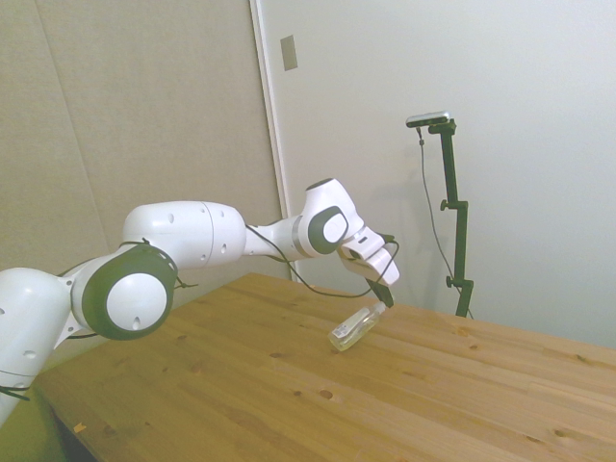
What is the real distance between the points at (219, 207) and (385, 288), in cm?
46.4
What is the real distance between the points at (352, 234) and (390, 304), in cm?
21.7
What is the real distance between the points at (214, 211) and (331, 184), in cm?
29.3
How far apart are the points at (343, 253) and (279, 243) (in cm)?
14.6
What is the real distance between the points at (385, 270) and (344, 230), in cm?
12.3
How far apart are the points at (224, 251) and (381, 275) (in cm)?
34.8
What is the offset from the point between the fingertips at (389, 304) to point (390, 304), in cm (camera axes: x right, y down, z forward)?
0.0, -0.2, -1.1
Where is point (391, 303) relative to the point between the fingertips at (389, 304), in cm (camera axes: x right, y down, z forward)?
0.2, -0.4, -1.0
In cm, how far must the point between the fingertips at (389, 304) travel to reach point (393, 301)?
1.4
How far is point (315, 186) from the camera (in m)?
0.798
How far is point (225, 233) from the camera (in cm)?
58.6
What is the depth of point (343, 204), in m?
0.800
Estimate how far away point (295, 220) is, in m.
0.778
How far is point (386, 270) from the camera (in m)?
0.790
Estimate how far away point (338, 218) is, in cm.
76.2
